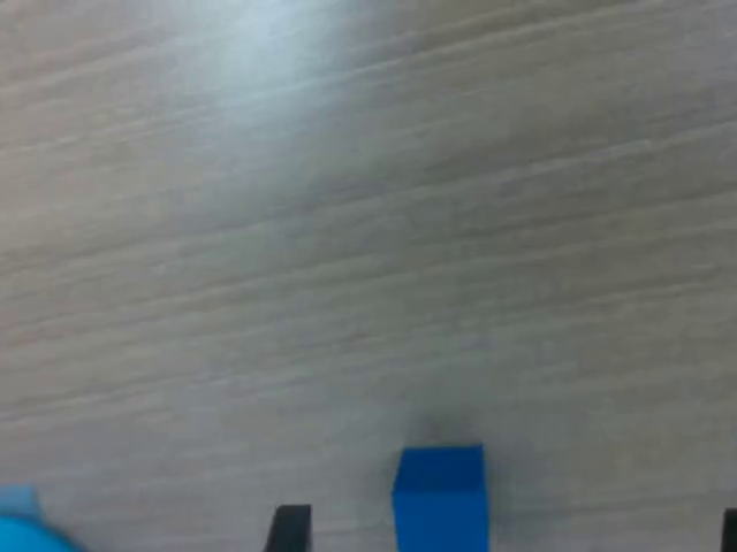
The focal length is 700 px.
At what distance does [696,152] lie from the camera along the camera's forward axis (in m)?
0.19

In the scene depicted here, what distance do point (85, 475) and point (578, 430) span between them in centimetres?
16.5

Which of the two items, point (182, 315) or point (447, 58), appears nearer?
point (447, 58)

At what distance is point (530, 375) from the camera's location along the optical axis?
21.3 centimetres

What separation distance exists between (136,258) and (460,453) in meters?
0.12

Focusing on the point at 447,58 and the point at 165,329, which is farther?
the point at 165,329

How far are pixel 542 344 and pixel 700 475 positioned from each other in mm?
60

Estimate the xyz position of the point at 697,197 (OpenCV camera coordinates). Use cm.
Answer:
(9.1, -2.2, 19.5)

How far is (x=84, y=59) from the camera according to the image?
214 millimetres

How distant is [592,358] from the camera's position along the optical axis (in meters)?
0.21

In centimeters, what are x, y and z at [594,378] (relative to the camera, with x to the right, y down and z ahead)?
(6.7, 3.0, 21.0)

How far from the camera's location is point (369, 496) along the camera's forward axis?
229mm

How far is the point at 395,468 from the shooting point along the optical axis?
0.23 meters

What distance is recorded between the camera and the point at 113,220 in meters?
0.22

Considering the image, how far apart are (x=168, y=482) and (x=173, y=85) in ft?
0.43

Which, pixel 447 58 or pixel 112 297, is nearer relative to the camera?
pixel 447 58

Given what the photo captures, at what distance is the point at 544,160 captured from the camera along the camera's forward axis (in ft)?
0.65

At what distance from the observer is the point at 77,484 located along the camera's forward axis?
0.25 metres

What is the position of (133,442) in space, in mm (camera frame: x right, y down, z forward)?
(-79, 55, 239)

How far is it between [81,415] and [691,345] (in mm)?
195
